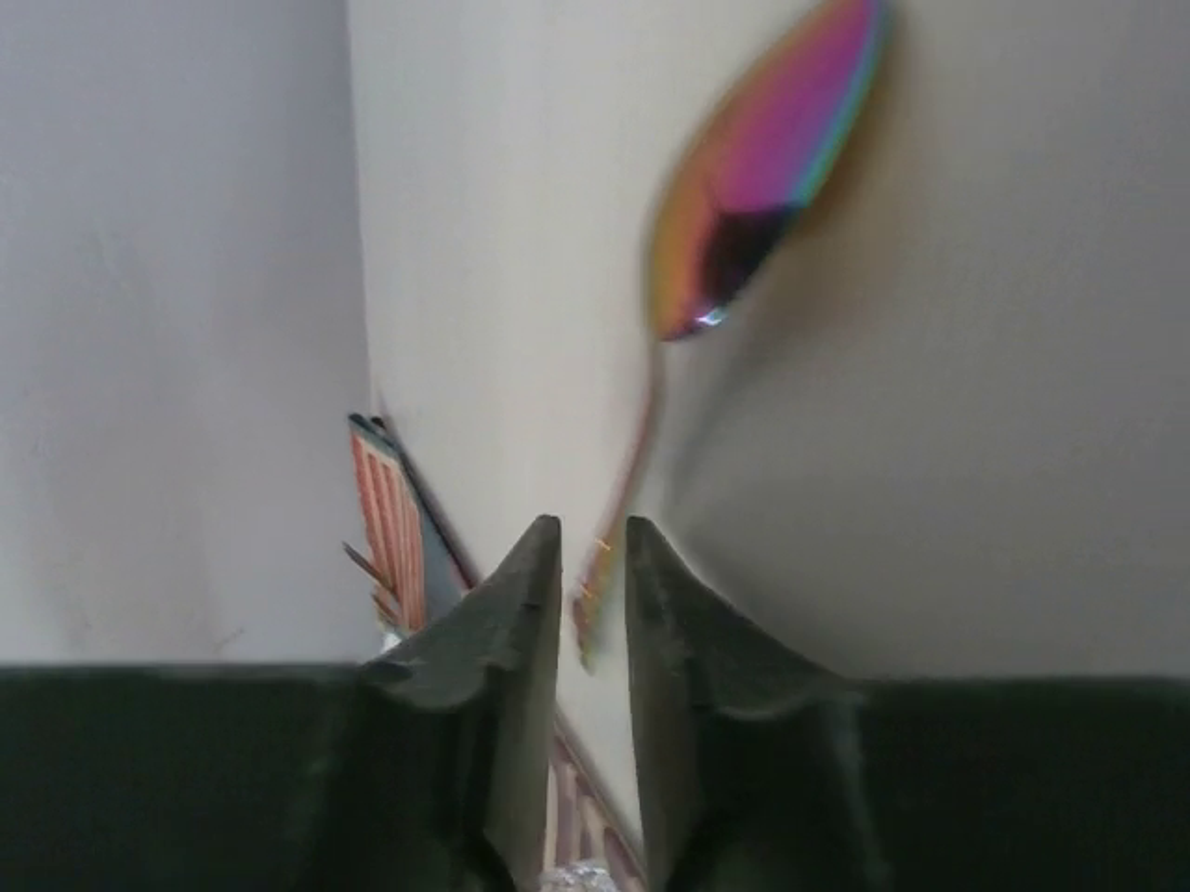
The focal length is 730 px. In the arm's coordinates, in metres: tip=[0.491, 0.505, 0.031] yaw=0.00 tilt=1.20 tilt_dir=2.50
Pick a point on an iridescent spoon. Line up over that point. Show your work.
Iridescent spoon: at (757, 162)
Going straight down, the gripper lands at: (656, 514)
Gap right in the picture: about 0.039 m
Gap up in the picture: about 0.068 m
Picture right, in the arm's axes = (cos(yaw), sin(yaw)) = (cos(0.00), sin(0.00)) = (1.000, 0.000)
Picture up, in the arm's axes = (-sin(yaw), cos(yaw)) = (0.000, 1.000)
Move = gap right * picture right + gap up * picture up = 0.039 * (1.000, 0.000) + 0.068 * (0.000, 1.000) = (0.039, 0.068) m
Goal = tip + move = (0.491, 0.505) + (0.039, 0.068) = (0.530, 0.573) m
Distance to move = sqrt(0.039^2 + 0.068^2) = 0.078 m
Already lined up (within 0.02 m)? 0.078 >= 0.02, so no
